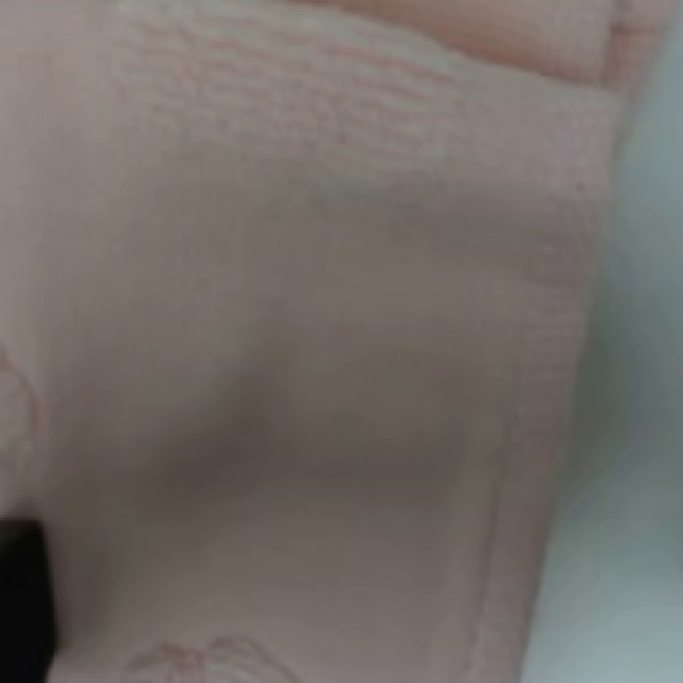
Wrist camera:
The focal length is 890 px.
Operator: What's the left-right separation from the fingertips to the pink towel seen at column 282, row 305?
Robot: 0.5 in left
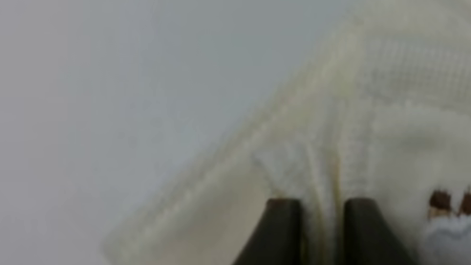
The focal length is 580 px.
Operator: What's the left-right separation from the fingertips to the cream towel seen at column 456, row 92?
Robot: 1.4 in right
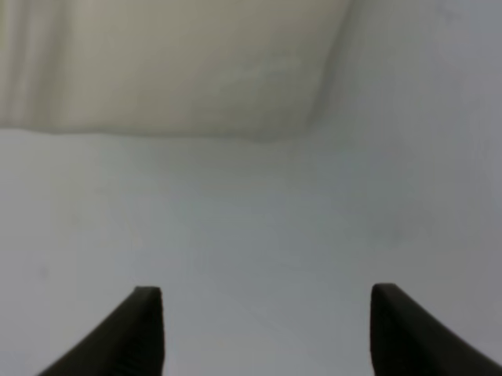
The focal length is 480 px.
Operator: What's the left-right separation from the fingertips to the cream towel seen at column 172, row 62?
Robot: 1.2 in left
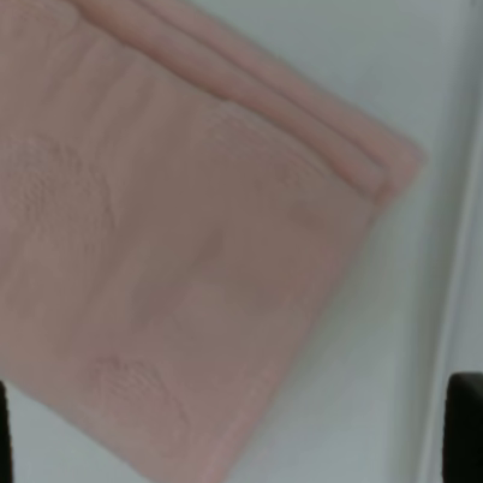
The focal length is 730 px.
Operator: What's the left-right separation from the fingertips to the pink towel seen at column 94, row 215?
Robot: 1.3 in left
